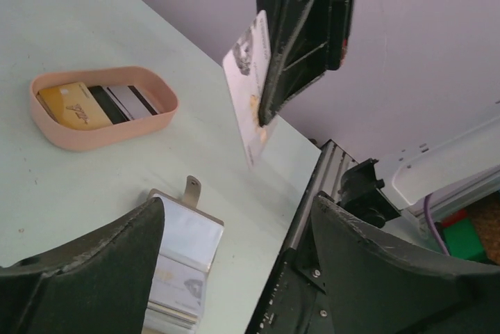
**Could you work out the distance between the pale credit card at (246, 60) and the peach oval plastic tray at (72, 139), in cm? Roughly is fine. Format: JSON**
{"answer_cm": 27}

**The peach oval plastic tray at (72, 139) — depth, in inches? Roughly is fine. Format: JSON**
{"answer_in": 13}

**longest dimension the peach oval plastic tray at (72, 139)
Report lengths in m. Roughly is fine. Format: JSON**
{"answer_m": 0.19}

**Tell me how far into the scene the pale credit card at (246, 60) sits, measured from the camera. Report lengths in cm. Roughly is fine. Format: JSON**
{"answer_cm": 16}

